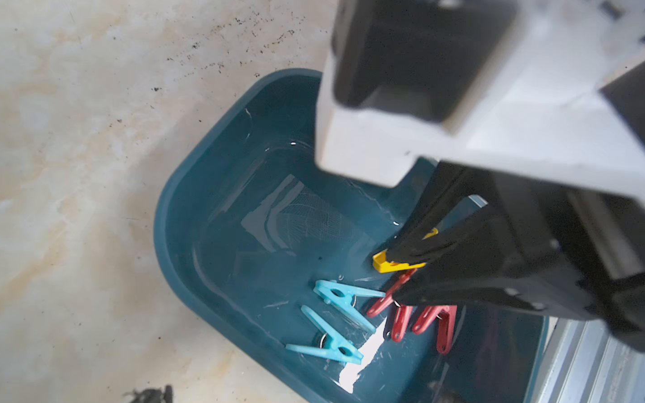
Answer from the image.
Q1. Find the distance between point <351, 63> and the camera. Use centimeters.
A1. Around 6.5cm.

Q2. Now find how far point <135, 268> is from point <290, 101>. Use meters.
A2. Around 0.147m.

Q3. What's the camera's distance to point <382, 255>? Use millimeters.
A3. Around 246mm.

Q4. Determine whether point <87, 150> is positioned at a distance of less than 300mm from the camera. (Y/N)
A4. Y.

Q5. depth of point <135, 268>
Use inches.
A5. Around 7.1in.

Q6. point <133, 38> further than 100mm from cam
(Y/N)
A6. Y.

